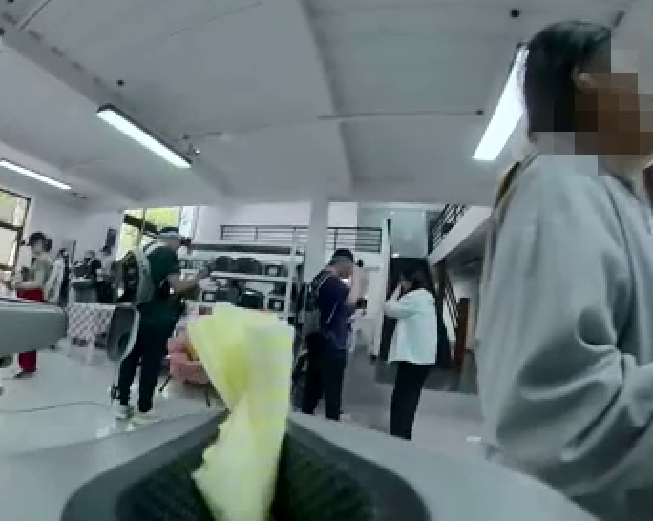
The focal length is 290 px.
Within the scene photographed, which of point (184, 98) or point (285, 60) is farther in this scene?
point (184, 98)

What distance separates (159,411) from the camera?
6.713ft

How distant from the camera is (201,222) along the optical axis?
168.84 inches

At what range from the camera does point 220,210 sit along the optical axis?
4365mm

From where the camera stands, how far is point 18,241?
323.3 centimetres

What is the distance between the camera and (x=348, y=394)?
11.628 feet

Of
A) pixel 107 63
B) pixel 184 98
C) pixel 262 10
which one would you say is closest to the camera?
pixel 262 10

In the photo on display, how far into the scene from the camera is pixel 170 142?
2.795m

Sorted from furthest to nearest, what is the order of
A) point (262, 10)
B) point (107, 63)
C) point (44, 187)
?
1. point (44, 187)
2. point (107, 63)
3. point (262, 10)

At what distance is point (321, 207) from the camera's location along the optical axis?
3.799 meters

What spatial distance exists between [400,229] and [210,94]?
3864 mm

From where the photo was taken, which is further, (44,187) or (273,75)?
(44,187)

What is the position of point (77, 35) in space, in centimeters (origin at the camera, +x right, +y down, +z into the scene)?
(-168.0, -170.7, 126.5)

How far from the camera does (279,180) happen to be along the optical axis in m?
3.779

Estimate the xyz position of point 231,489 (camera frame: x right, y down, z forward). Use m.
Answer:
(-0.023, 0.064, 0.064)

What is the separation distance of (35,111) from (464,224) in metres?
5.911

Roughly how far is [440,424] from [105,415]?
330.2 cm

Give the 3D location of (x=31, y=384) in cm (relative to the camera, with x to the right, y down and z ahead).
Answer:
(-268.9, 119.8, 165.9)

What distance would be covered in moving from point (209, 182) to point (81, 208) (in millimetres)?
2730

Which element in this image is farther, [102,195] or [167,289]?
[102,195]

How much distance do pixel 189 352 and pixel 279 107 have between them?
262.4cm

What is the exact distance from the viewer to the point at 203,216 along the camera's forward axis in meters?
4.309

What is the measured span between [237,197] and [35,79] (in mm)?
2891
